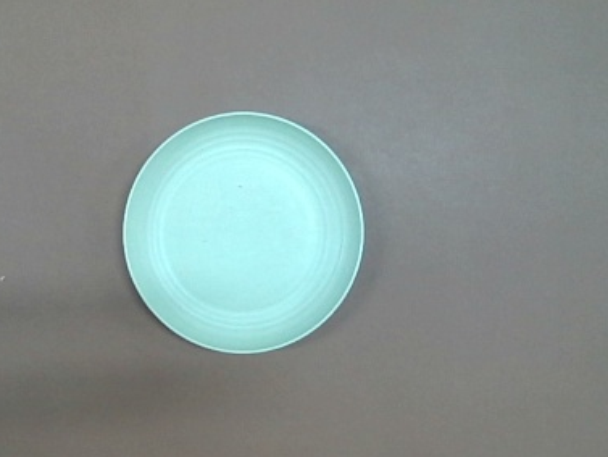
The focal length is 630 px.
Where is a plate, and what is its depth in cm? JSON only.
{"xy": [244, 220], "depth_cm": 60.2}
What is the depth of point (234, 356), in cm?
61.7
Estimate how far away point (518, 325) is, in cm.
60.3
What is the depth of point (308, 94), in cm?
58.9
